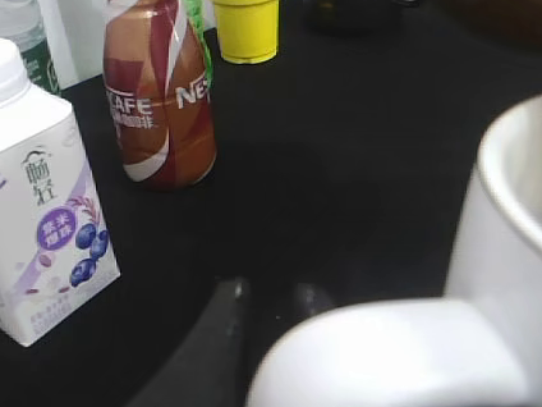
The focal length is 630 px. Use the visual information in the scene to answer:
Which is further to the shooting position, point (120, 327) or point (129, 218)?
point (129, 218)

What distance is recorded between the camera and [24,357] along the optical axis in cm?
26.5

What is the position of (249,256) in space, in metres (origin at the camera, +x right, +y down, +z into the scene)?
(-0.010, 0.026, 0.308)

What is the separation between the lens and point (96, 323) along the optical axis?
0.913 ft

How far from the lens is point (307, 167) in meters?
0.370

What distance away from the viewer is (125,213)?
1.125 feet

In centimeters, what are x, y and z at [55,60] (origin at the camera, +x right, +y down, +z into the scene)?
(-16.4, -10.8, 47.0)

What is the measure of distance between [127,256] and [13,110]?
0.332 feet

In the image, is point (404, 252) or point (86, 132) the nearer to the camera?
point (404, 252)

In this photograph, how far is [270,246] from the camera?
1.027ft

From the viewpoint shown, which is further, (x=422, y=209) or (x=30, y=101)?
(x=422, y=209)

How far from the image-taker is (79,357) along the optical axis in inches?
10.35

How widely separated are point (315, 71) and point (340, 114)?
7.6cm

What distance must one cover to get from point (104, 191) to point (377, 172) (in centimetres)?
15.8

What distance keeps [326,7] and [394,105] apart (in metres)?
0.153

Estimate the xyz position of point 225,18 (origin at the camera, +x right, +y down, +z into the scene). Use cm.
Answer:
(-3.6, -14.7, 49.2)

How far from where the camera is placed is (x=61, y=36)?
0.468 m

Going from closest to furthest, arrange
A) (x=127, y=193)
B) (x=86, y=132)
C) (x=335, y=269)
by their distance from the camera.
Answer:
(x=335, y=269) < (x=127, y=193) < (x=86, y=132)

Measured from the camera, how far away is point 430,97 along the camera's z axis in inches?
17.03

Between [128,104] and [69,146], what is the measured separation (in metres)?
0.081

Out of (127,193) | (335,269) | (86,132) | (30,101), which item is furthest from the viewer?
(86,132)

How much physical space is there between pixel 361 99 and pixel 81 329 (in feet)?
0.827

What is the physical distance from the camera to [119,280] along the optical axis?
0.981 feet
